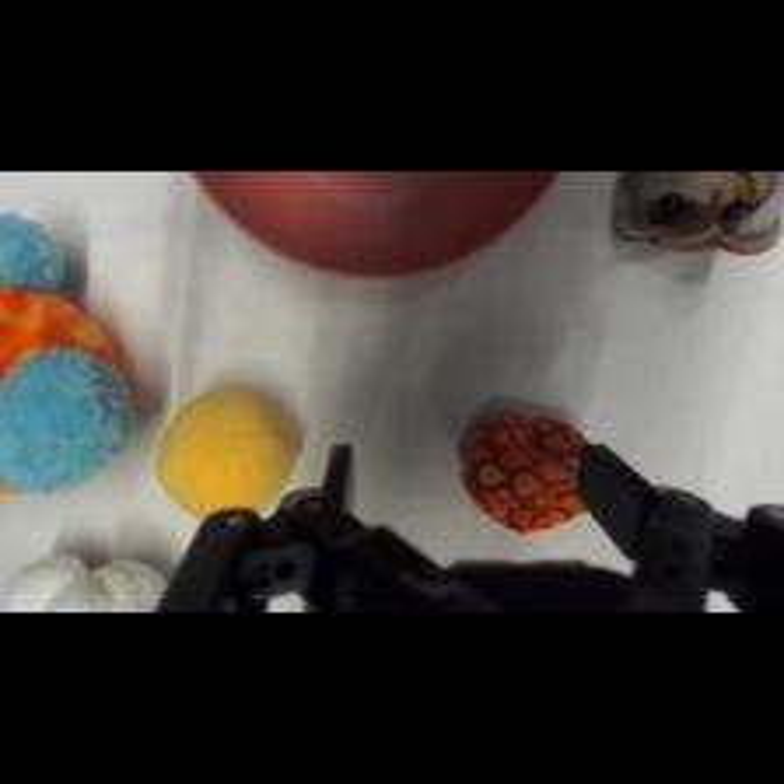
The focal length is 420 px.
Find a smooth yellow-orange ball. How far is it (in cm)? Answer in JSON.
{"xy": [229, 449], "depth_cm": 19.3}
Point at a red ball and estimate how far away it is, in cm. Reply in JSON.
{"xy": [523, 470], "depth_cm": 20.6}
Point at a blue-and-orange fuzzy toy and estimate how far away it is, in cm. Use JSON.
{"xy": [61, 393], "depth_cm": 17.8}
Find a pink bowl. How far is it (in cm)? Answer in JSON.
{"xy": [372, 215], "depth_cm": 22.6}
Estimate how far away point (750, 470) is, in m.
0.26
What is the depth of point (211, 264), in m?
0.23
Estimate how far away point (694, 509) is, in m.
0.10
